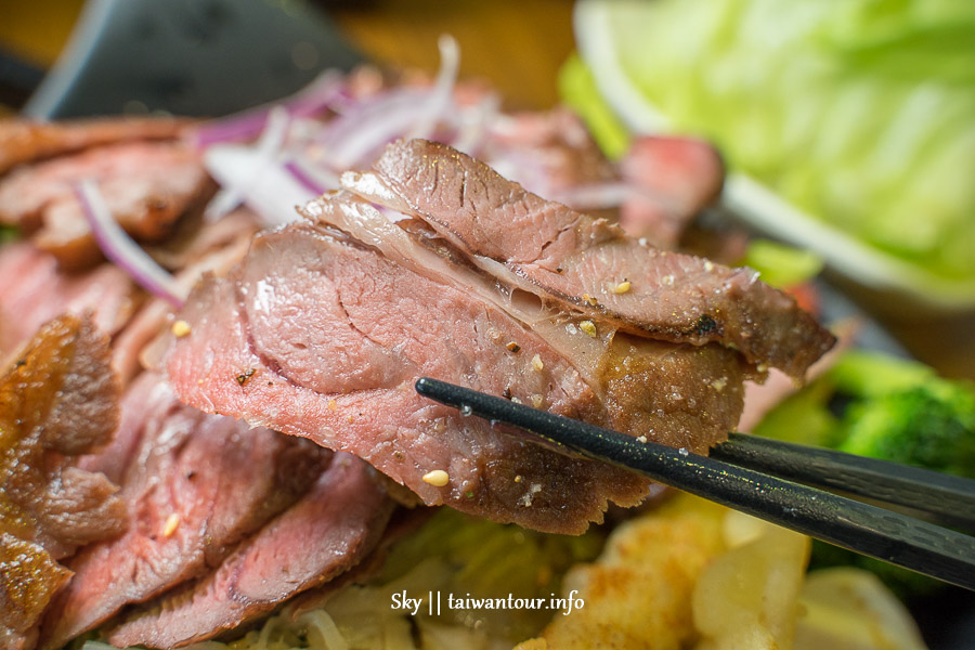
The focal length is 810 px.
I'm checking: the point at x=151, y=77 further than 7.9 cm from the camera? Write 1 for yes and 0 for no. 1
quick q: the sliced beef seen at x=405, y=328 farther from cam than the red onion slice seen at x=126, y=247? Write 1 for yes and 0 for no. 0
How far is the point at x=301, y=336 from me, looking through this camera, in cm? 8.8 cm or so.
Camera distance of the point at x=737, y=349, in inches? About 3.6 in from the camera.
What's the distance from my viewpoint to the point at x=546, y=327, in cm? 8.6 cm or so.
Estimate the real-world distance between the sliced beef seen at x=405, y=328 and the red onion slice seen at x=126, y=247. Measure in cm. Straight line: 6.0 cm.
